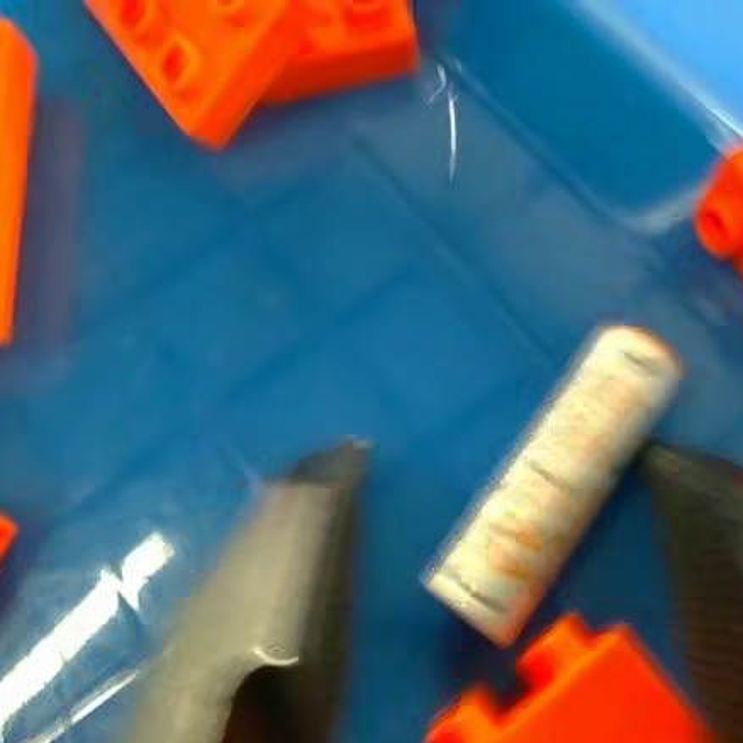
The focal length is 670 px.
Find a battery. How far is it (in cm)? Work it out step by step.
Pixel: (521, 526)
Opposite edges: (463, 616), (655, 336)
Span in pixels = sqrt((655 - 463)^2 + (616 - 336)^2) = 340 px
Actual span ≈ 5.1 cm
Distance = focal length * actual span / span in pixels = 670 * 5.1 / 340 = 10.0 cm
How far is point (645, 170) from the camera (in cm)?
11.9
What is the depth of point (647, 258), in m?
0.117
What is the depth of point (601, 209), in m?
0.120
